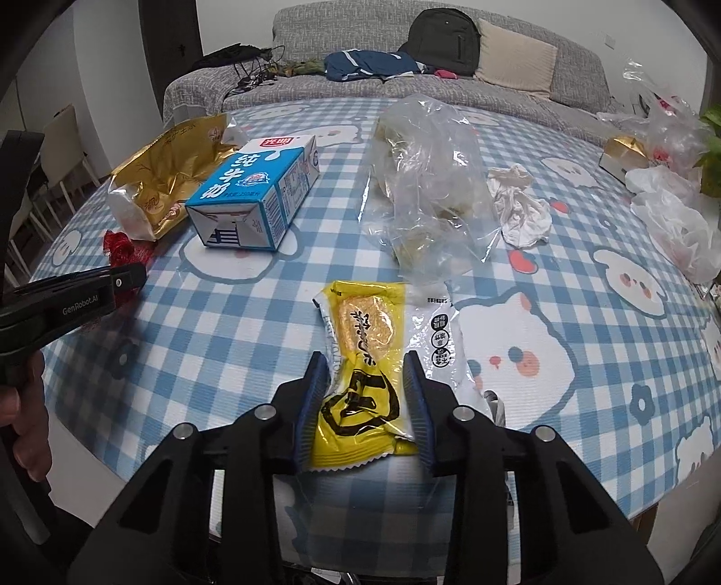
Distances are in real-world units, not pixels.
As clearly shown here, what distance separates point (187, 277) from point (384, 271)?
0.456 feet

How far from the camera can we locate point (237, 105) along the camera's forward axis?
78.9 centimetres

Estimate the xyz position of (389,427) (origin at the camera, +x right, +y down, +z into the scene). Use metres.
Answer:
(0.009, 0.054, 0.102)

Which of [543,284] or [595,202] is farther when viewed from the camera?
[595,202]

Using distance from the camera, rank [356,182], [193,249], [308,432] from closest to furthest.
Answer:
[308,432]
[193,249]
[356,182]

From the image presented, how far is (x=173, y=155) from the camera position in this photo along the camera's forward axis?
19.7cm

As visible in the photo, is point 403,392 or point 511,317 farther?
point 511,317

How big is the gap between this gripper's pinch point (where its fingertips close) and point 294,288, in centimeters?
6.8

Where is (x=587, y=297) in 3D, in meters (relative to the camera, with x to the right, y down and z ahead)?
(0.159, 0.003, 0.155)

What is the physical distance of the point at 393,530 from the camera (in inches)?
3.32

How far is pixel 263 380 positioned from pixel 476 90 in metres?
1.09

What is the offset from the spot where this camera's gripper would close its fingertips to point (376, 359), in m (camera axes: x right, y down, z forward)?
(0.003, -0.007, -0.010)

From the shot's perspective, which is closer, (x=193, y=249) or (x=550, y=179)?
(x=193, y=249)

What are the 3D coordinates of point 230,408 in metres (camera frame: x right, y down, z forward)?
(-0.068, 0.057, 0.117)

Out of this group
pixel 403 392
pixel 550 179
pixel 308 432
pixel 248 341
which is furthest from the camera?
pixel 550 179

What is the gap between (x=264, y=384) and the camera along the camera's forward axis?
12.6 centimetres

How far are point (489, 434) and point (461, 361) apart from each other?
0.06 metres

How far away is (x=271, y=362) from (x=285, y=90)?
1016mm

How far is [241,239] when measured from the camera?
0.17m

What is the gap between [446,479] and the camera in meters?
0.10

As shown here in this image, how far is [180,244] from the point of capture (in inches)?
7.51

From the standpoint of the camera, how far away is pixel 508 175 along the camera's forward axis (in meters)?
0.18

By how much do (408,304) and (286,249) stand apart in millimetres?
93

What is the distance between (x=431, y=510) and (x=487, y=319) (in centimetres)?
10.5

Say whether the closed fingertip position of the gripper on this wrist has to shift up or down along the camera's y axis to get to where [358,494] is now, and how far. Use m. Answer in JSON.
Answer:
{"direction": "down", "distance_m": 0.049}

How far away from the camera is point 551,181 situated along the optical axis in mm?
253

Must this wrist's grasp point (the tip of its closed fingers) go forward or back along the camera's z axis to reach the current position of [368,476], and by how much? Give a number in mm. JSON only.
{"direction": "back", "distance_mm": 29}
